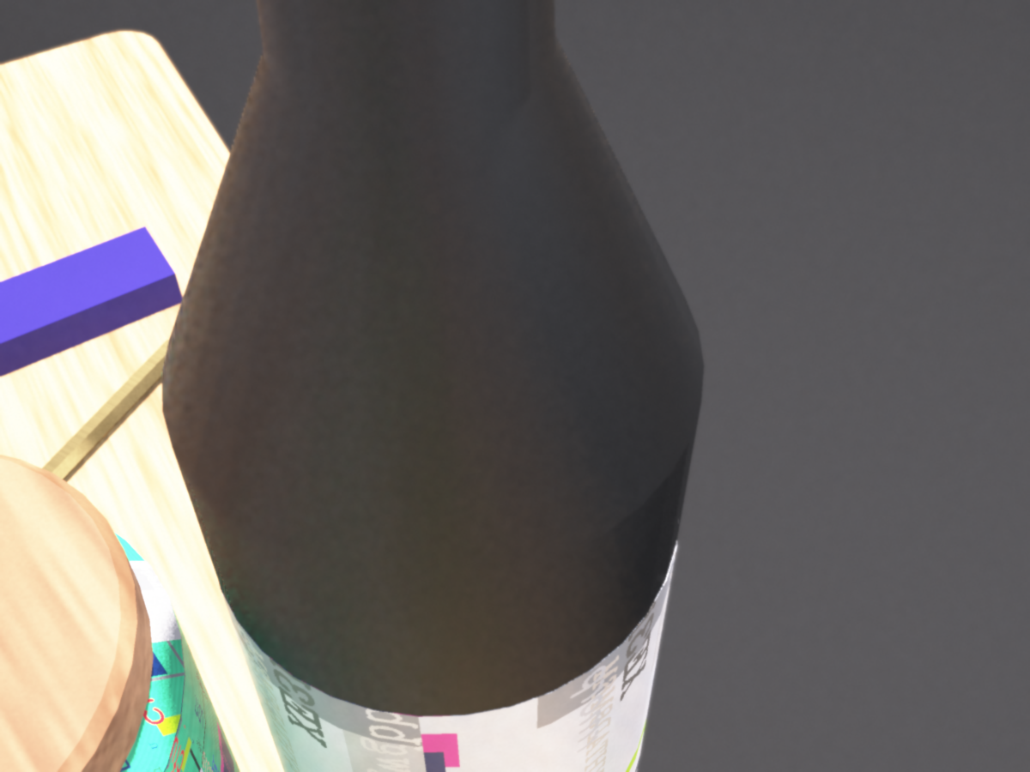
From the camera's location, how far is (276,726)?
0.215 metres

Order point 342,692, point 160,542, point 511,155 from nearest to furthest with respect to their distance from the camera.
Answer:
point 511,155 → point 342,692 → point 160,542

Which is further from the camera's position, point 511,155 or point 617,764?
point 617,764

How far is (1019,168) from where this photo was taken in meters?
1.414

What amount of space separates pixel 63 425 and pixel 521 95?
1.034 ft

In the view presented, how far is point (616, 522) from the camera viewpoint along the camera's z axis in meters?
0.158

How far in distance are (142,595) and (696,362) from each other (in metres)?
0.100

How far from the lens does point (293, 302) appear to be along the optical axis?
0.140m

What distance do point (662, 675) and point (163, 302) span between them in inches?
26.62

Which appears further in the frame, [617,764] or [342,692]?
[617,764]

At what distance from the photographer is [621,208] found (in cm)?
15.1

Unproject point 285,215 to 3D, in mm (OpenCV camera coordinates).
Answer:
(-25, -19, 136)

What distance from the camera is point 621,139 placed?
1449 millimetres

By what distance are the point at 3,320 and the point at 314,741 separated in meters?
0.268

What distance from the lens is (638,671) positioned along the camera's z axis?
0.205m

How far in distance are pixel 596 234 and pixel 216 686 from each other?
24.4 centimetres

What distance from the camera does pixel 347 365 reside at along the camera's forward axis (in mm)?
141

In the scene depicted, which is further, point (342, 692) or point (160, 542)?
point (160, 542)

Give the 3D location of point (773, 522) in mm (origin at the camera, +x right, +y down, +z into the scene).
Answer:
(228, 121, 1106)

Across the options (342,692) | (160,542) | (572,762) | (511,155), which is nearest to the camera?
(511,155)

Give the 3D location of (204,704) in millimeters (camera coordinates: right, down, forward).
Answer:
(-55, 57, 223)

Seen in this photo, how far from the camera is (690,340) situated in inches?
6.72

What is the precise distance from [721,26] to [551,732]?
1.513 m
